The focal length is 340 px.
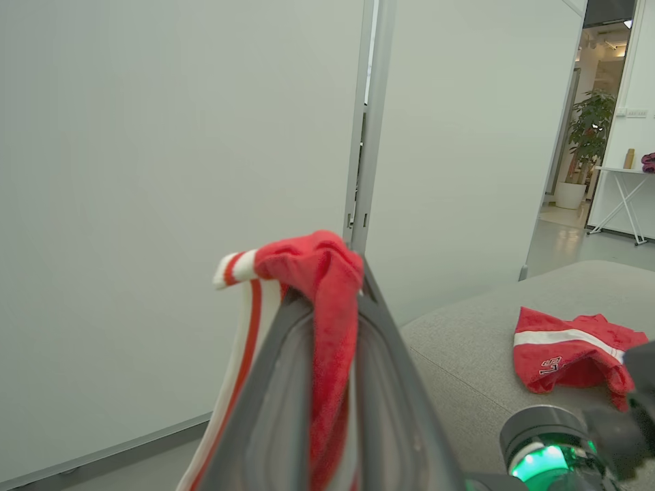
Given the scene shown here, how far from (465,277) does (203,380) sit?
3.020ft

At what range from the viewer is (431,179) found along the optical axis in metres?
0.938

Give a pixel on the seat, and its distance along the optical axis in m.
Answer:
(487,328), 0.608 m

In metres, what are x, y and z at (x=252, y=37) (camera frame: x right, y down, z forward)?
(-0.127, -0.356, 0.551)

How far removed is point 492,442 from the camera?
449 mm

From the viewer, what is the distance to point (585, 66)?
3.982 meters

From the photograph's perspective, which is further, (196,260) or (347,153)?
(347,153)

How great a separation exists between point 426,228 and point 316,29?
60.6cm

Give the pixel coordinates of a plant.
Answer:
[589, 129]

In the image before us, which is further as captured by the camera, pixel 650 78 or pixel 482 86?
pixel 650 78

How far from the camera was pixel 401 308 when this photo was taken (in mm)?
1035

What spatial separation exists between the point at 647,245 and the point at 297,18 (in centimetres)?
429.4

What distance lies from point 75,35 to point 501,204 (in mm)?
1246

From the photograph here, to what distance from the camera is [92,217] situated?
0.496 m

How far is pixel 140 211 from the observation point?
0.532 m

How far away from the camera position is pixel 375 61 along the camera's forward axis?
72.0cm

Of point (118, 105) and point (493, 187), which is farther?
point (493, 187)

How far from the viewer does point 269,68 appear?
58.7 cm

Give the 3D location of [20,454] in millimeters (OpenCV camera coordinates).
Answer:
(-509, 349, 527)
